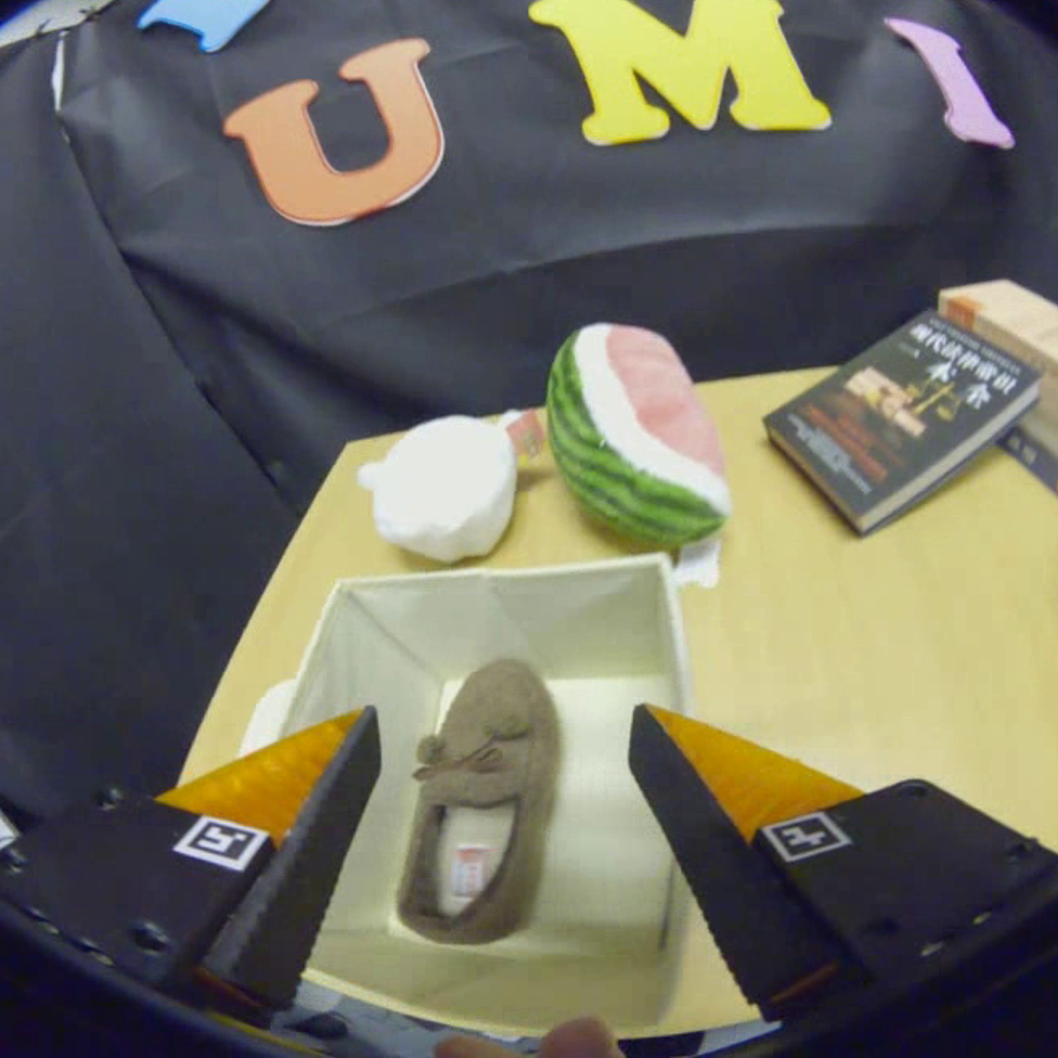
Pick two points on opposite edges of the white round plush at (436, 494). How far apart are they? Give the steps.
True size ≈ 13.8 cm
Endpoints: (374, 515), (515, 468)
Size in pixels = √((515 − 374)² + (515 − 468)²) = 149 px
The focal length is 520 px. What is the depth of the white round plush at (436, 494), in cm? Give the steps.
Distance = focal length × true size / size in pixels = 520 × 13.8 / 149 = 48.2 cm
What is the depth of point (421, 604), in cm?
29.4
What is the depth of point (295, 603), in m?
0.53
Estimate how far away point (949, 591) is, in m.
0.30
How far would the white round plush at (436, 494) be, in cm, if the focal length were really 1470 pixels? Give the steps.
Distance = focal length × true size / size in pixels = 1470 × 13.8 / 149 = 136.1 cm
